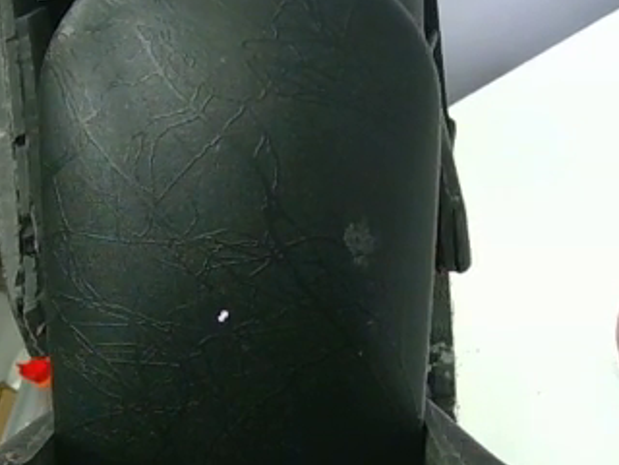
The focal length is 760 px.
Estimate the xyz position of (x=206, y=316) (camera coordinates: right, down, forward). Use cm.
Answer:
(-1.4, 1.1, 10.2)

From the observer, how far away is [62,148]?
0.11 metres

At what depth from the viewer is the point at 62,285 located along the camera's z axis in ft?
0.35

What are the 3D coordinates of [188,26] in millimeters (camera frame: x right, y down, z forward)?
(-16, -27, 103)

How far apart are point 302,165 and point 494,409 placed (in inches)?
15.04

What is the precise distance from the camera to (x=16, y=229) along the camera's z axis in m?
0.13

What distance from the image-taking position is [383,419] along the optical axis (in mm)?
111

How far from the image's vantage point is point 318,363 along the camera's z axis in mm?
105

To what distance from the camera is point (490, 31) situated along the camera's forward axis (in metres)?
0.69

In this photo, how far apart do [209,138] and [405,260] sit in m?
0.03

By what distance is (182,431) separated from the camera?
0.338 ft

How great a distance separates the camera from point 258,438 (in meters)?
0.10

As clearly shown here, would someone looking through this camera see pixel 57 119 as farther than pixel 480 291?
No

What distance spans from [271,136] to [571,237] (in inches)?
17.01

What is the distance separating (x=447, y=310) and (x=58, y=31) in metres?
0.43

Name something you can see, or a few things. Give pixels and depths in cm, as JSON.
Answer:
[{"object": "black case", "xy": [233, 233], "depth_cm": 10.2}]

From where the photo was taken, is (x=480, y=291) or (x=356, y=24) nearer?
(x=356, y=24)

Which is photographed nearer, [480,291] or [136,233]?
[136,233]
